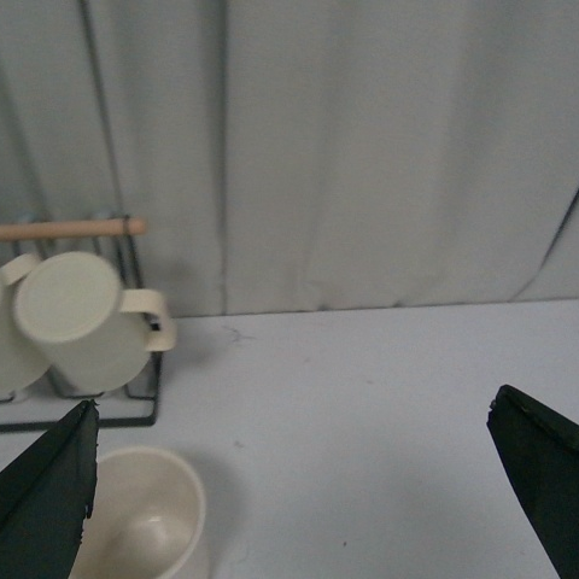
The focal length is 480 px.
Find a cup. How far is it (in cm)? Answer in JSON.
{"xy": [75, 310], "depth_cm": 33.0}
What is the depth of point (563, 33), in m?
0.352
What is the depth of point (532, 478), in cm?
8.7
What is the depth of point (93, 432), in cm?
9.7
